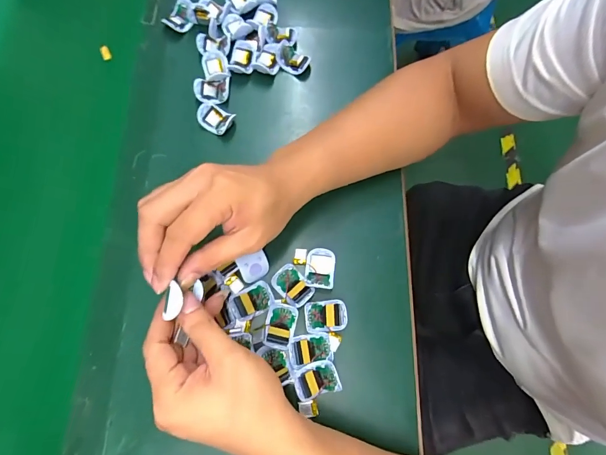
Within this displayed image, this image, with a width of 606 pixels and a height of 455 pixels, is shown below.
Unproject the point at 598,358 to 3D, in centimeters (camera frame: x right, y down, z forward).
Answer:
(22.0, 9.7, 25.9)

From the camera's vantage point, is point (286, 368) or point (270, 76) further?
point (270, 76)

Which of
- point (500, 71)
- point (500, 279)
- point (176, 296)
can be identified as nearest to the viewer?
point (176, 296)

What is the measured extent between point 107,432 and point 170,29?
0.458 m

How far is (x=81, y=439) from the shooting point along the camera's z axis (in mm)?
325

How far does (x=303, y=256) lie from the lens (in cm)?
37.2

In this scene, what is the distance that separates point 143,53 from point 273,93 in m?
0.178

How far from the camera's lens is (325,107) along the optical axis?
434 mm

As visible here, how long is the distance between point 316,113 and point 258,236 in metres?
0.219

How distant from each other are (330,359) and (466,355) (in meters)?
0.243

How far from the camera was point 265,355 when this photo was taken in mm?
342

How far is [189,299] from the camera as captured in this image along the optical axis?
10.74 inches

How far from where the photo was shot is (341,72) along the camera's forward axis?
1.477 feet

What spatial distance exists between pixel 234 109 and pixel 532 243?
0.388m

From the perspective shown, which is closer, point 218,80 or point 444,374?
point 218,80

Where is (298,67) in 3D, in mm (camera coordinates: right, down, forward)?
(-7, -204, 434)

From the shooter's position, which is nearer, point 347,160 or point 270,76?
point 347,160

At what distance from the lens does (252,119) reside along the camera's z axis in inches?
18.07

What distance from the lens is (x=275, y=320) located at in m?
0.351

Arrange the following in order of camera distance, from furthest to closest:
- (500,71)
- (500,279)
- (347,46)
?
(347,46) → (500,279) → (500,71)

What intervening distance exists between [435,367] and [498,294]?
0.144m

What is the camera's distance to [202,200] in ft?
0.806

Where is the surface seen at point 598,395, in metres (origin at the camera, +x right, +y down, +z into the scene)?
(0.220, 0.125, 0.259)
